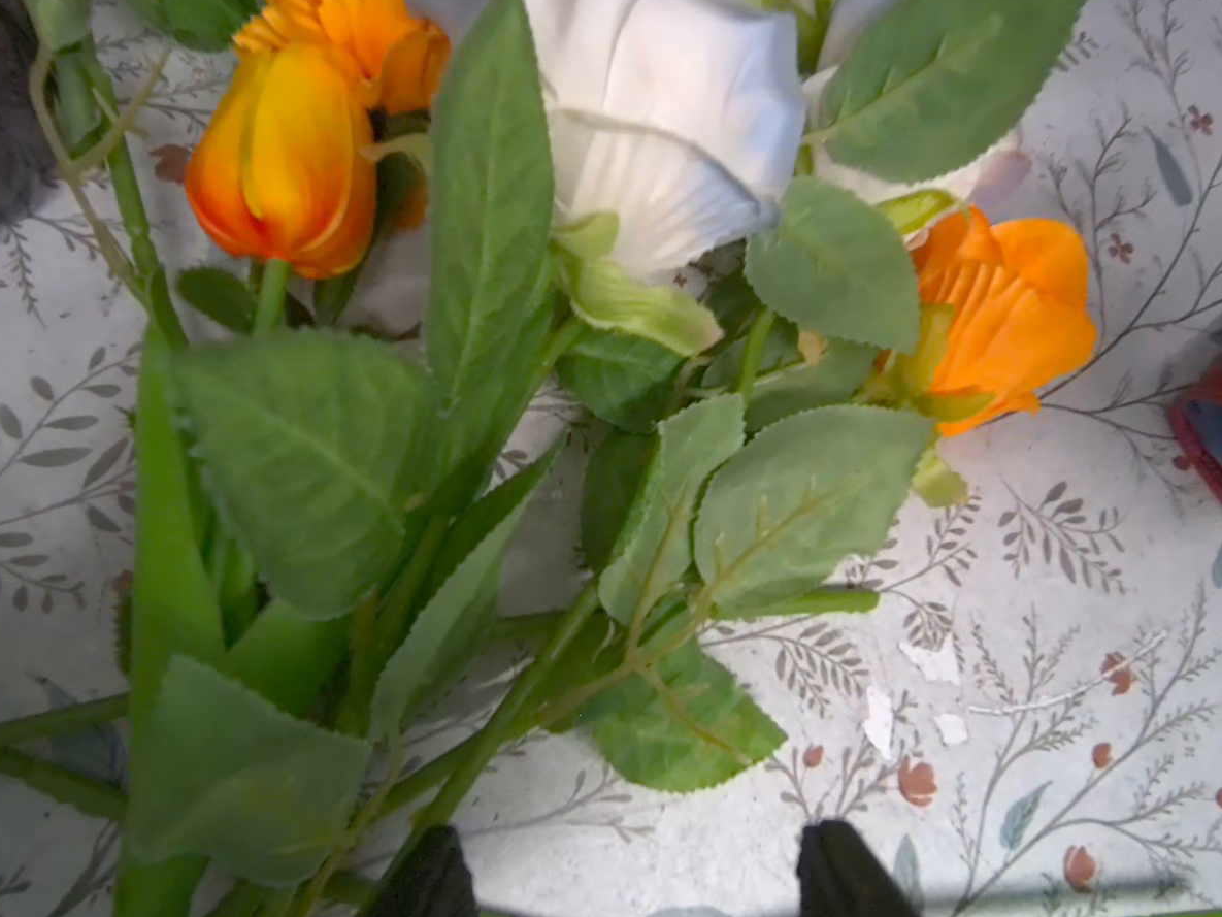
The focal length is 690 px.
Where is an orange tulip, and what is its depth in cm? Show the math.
Pixel: (282, 174)
Endpoints: (262, 258), (326, 49)
Size in pixels = √((326 - 262)² + (258 - 49)²) = 219 px
True size ≈ 4.0 cm
Distance = focal length · true size / size in pixels = 690 · 4.0 / 219 = 12.6 cm
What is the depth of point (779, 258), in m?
0.18
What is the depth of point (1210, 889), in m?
0.21
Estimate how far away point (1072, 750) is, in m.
0.21
